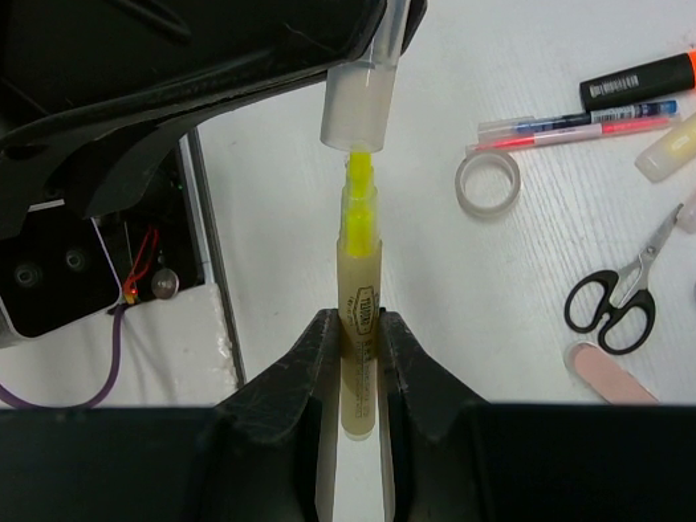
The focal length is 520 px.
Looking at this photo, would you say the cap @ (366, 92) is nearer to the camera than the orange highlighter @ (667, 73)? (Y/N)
Y.
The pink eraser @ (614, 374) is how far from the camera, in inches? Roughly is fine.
13 inches.
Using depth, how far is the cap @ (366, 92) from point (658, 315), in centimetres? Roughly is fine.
35 centimetres.
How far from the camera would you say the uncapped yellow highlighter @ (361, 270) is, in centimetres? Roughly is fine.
12 centimetres.
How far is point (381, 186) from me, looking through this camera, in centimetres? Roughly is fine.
44 centimetres.
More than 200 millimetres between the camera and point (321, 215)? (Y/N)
Y.
